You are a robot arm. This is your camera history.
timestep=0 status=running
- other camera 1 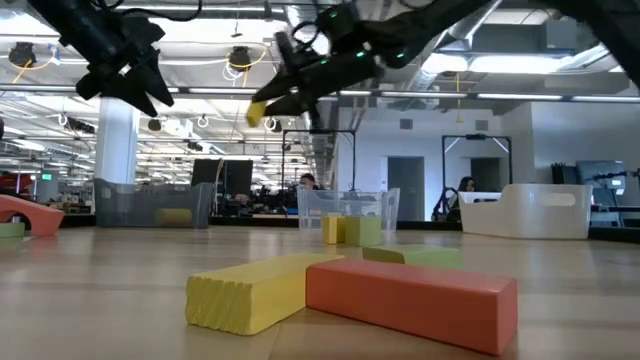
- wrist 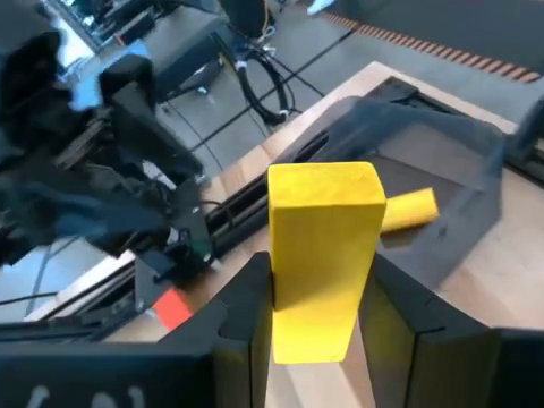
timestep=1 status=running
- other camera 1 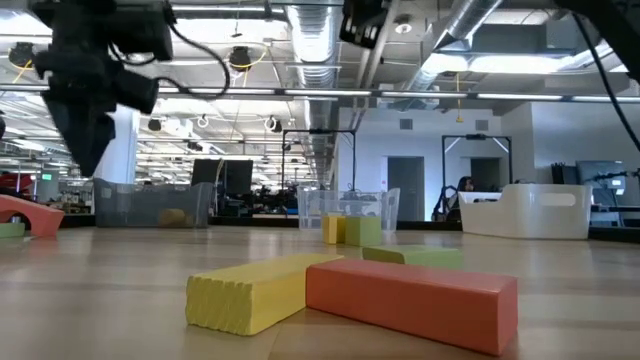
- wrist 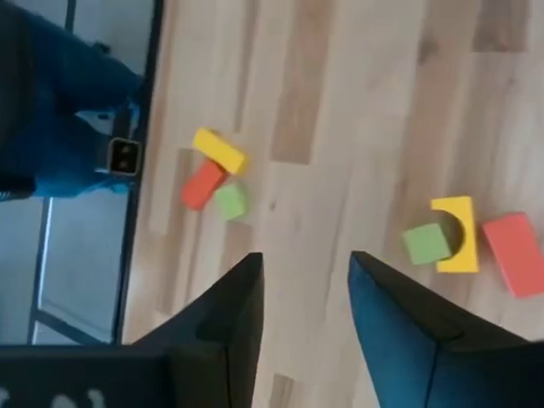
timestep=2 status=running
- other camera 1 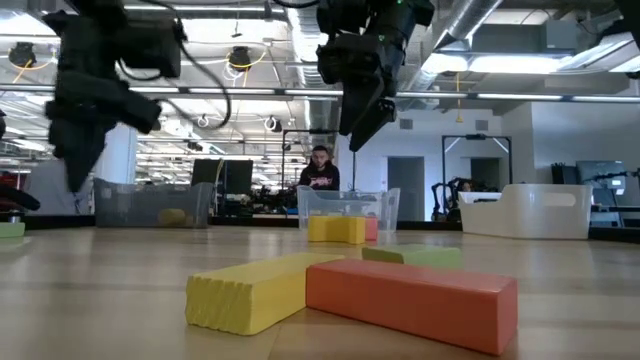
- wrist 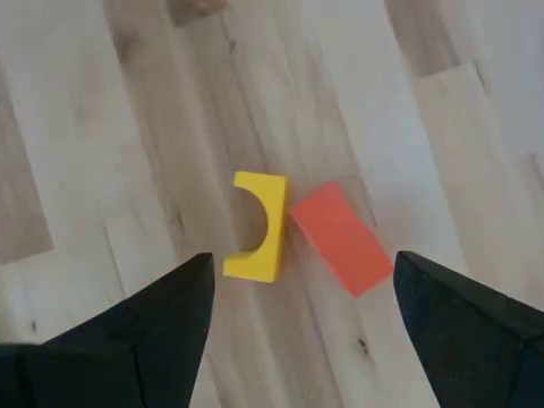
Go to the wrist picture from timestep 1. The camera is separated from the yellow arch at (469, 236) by 29.2cm.
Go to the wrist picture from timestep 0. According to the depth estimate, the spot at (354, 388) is 29.0cm from the camera.
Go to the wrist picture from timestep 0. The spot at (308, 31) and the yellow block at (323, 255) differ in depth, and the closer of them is the yellow block at (323, 255).
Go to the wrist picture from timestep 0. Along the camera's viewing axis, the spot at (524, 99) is 141.1cm out.
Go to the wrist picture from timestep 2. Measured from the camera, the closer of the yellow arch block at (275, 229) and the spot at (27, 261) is the yellow arch block at (275, 229).
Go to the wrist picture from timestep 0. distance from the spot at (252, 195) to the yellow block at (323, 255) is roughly 42.3cm
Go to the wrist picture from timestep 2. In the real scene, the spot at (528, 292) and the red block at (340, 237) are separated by 11.9cm, point to point.
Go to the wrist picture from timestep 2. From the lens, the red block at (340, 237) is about 20.3cm away.
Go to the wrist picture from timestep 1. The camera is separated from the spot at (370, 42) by 35.9cm.
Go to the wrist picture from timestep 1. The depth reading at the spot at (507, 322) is 30.4cm.
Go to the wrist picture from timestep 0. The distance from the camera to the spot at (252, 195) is 50.9cm.
